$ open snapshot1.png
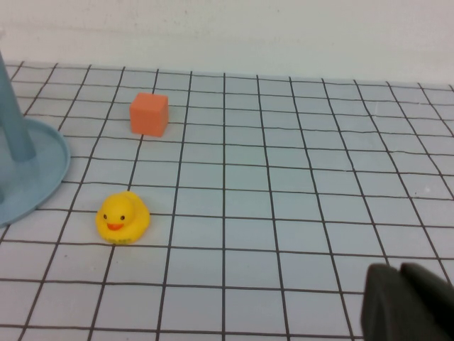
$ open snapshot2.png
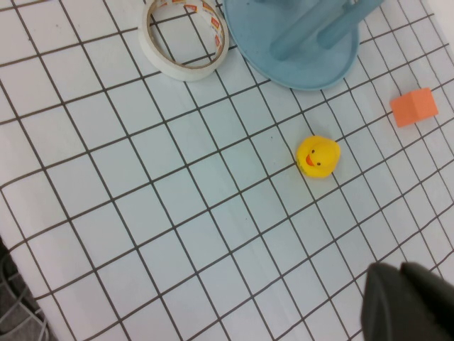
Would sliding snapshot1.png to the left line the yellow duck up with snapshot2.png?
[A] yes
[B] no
B
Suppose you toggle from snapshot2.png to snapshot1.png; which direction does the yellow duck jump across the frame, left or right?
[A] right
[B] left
B
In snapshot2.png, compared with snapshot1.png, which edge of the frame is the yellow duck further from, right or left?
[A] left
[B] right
A
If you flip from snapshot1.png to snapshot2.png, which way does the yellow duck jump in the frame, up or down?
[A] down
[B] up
B
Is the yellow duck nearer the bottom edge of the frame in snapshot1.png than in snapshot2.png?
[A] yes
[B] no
A
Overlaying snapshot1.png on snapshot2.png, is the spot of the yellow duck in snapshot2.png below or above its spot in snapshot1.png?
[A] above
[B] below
A
